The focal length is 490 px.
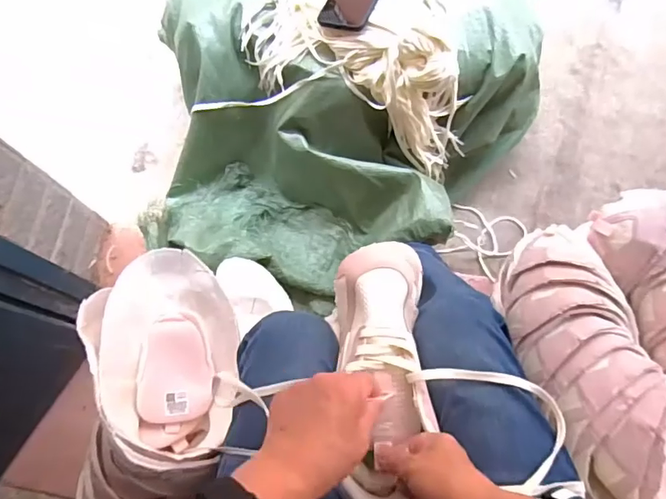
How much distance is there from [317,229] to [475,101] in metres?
0.373

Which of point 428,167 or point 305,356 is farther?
point 428,167

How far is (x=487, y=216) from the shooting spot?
1002mm

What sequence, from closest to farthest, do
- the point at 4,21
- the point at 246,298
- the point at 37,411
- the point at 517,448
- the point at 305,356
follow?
the point at 517,448 → the point at 305,356 → the point at 246,298 → the point at 37,411 → the point at 4,21

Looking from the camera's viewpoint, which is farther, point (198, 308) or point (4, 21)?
point (4, 21)

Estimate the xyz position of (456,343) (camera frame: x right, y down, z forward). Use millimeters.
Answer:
(121, 91, 479)

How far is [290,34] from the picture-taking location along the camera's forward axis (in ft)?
2.695

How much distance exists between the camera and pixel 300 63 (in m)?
0.817

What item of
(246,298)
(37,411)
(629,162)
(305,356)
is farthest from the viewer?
(629,162)

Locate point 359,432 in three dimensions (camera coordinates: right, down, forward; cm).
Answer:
(2.0, 13.5, 36.7)

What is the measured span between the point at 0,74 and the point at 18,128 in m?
0.382

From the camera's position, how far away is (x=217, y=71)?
853 millimetres

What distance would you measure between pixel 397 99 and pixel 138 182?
623 mm

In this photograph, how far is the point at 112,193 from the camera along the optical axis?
1.071 metres

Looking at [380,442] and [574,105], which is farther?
[574,105]

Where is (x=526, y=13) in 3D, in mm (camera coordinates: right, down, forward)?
(492, -601, 1225)

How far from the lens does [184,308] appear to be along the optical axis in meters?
0.583

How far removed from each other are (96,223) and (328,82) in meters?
0.544

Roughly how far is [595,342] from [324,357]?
37.3cm

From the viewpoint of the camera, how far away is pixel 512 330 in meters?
0.705

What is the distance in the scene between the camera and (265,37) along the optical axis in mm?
837

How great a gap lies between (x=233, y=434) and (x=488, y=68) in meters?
0.687

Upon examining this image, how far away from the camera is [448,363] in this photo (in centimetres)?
47.6
